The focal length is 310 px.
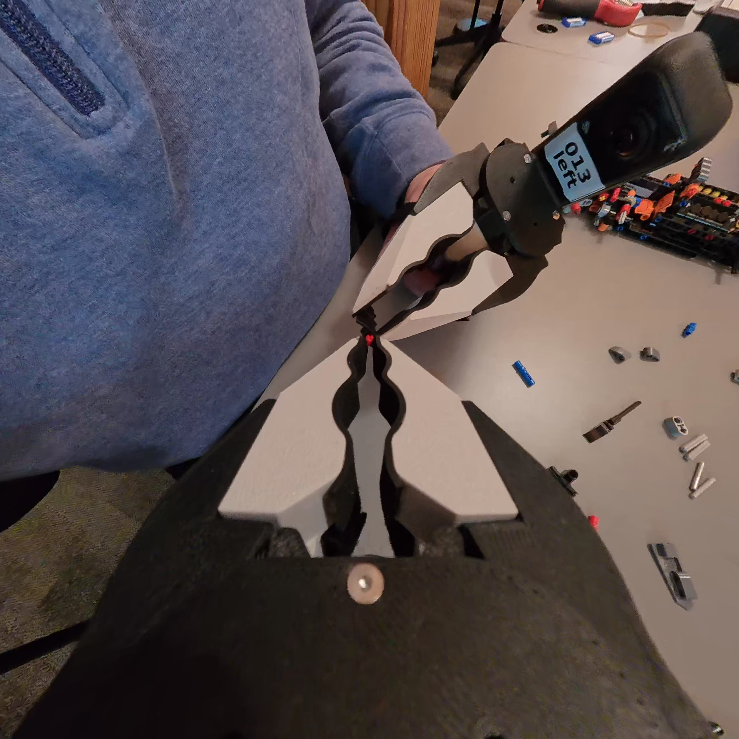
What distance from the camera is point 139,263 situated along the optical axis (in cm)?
14.5

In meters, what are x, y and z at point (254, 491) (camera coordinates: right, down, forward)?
(-0.025, 0.026, 0.067)

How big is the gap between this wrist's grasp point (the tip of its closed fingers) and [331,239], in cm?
15.9

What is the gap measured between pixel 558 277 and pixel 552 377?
0.370 ft

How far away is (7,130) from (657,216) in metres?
0.464

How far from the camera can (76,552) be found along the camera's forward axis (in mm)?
864

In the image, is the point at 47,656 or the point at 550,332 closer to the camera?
the point at 550,332

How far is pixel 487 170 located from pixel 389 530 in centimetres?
24.3

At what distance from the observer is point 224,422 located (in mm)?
245

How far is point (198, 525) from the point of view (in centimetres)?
6.1

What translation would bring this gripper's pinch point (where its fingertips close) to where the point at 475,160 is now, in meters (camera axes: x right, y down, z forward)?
(0.064, -0.112, 0.036)

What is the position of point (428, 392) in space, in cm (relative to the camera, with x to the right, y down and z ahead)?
(1.9, 0.7, 9.8)

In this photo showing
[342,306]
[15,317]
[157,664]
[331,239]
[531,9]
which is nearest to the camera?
[157,664]

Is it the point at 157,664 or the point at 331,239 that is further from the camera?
the point at 331,239

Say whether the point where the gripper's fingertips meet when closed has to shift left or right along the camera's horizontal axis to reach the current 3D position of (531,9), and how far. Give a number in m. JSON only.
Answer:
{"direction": "right", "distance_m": 0.289}

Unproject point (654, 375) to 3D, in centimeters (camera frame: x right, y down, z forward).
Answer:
(24.7, 0.5, 26.8)

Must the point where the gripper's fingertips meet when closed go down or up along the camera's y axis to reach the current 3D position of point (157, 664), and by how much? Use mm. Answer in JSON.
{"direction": "down", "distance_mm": 54}

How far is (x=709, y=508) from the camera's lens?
226 millimetres

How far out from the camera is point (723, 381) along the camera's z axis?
0.266 meters

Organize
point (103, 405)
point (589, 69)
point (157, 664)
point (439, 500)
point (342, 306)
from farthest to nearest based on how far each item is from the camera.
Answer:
point (589, 69)
point (342, 306)
point (103, 405)
point (439, 500)
point (157, 664)

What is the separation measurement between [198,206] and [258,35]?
0.097 metres

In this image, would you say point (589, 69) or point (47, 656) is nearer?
point (589, 69)

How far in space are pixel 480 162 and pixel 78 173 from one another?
19.9 centimetres

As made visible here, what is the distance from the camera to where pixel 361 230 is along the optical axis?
359 mm

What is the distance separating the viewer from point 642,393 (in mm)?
262

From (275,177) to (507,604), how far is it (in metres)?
0.230

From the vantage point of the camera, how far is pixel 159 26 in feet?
0.415
